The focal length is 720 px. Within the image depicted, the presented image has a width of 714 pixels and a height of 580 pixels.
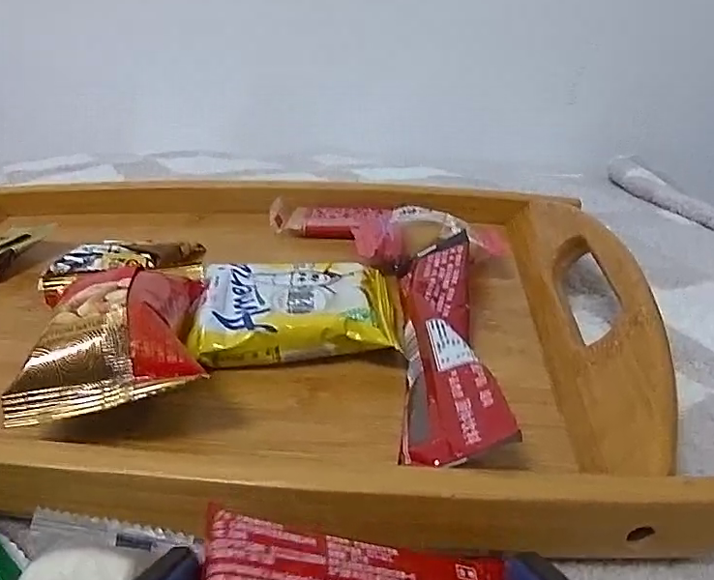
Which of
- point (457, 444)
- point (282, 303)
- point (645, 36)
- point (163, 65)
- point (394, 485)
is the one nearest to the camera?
point (394, 485)

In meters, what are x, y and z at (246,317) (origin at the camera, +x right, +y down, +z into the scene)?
(-0.040, 0.009, 0.257)

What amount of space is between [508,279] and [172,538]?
0.671 feet

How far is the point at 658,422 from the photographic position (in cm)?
19.1

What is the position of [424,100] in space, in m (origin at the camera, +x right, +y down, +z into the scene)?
(0.064, -0.184, 0.677)

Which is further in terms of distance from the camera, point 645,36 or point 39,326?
point 645,36

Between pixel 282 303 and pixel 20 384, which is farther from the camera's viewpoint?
pixel 282 303

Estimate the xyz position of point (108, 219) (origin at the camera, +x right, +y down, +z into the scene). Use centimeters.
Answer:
(-14.2, -4.3, 39.9)

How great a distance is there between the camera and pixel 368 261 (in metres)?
0.338

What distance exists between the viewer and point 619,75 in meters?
0.643

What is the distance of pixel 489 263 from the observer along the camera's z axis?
1.131 ft

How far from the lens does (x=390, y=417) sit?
228 millimetres

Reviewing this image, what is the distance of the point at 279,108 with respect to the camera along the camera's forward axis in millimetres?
694

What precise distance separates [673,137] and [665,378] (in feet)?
1.757

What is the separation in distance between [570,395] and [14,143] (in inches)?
27.55

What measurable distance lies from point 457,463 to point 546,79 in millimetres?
548

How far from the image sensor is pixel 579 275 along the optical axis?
0.344 m

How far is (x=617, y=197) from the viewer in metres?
0.550

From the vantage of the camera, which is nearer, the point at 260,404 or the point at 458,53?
the point at 260,404

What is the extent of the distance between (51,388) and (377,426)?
102mm

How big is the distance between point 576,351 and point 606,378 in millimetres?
27

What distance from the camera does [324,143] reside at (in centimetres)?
70.3

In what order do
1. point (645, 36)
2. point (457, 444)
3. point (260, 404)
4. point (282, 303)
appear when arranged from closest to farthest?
point (457, 444), point (260, 404), point (282, 303), point (645, 36)
